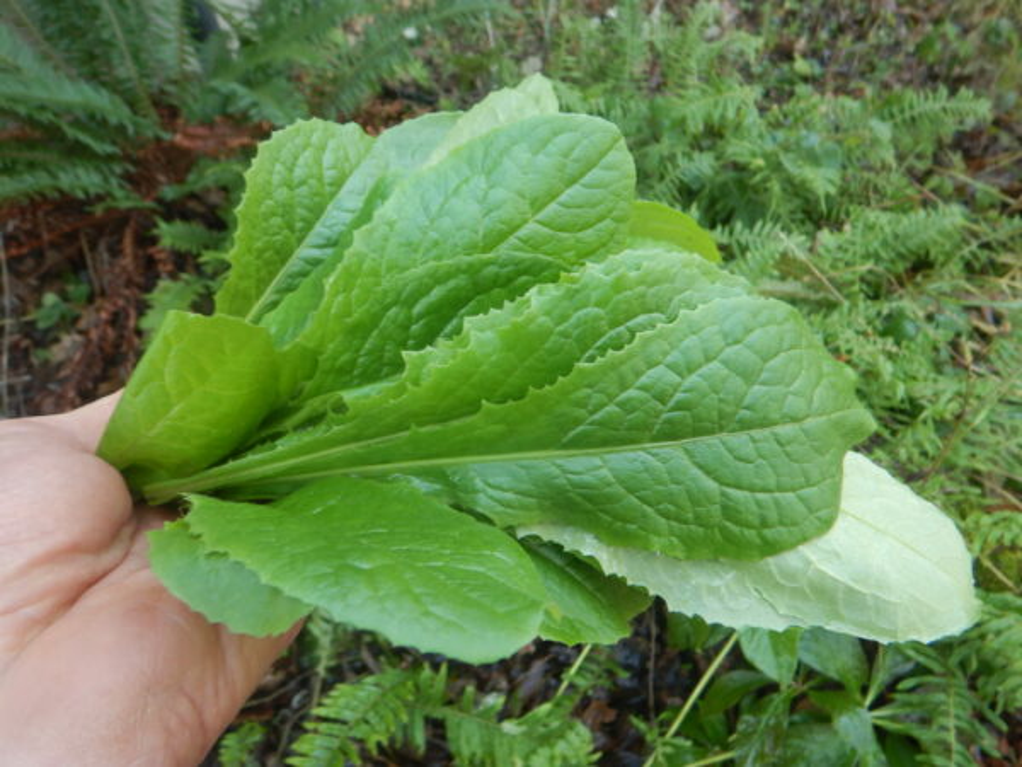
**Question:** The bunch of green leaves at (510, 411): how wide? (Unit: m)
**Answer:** 0.14 m

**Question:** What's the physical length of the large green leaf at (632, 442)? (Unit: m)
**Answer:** 0.17 m

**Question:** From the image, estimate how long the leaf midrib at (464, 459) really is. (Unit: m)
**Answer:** 0.19 m

